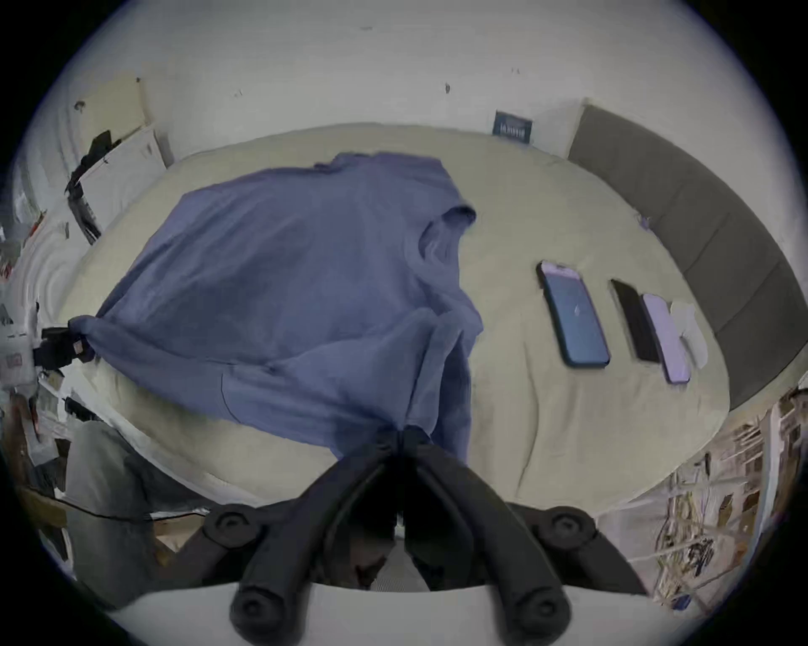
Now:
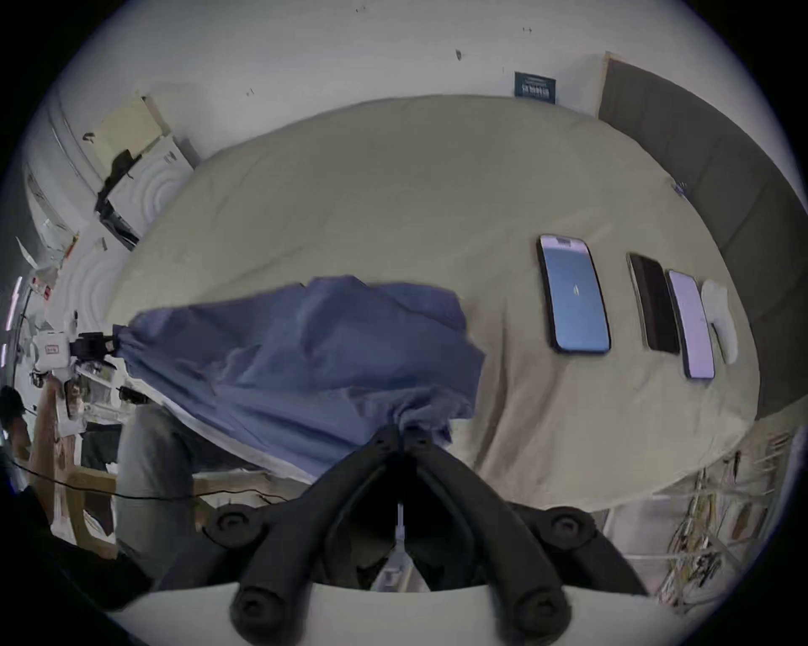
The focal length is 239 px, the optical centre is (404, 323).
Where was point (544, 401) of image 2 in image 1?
[566, 412]
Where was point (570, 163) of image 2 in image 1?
[553, 199]
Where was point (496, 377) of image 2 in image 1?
[523, 392]
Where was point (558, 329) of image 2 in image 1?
[568, 344]
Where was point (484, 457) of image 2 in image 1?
[523, 472]
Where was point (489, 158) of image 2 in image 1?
[482, 188]
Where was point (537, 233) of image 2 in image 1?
[537, 259]
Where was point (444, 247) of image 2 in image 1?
[456, 266]
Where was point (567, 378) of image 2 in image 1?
[580, 388]
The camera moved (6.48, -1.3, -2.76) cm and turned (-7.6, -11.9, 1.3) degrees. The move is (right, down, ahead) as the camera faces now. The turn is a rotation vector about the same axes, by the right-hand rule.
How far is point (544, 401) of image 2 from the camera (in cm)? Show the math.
Same point in image 1: (566, 412)
Lens distortion: too large to triangulate
Depth ≈ 18.5 cm
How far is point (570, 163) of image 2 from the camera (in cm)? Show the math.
Same point in image 1: (553, 199)
Lens distortion: too large to triangulate
Depth ≈ 31.6 cm
